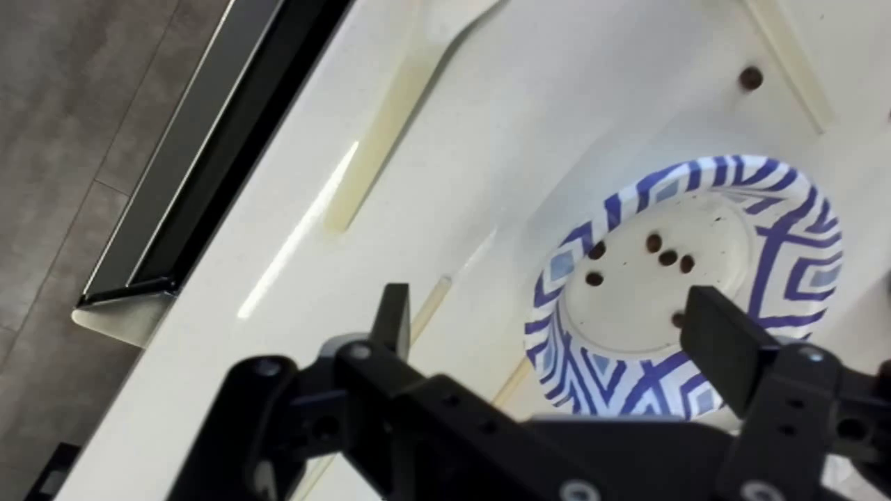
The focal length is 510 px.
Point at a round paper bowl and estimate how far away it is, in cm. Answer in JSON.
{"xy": [722, 223], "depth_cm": 25.1}
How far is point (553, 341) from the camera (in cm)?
24.8
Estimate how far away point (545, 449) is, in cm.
7.7
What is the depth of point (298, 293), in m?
0.24
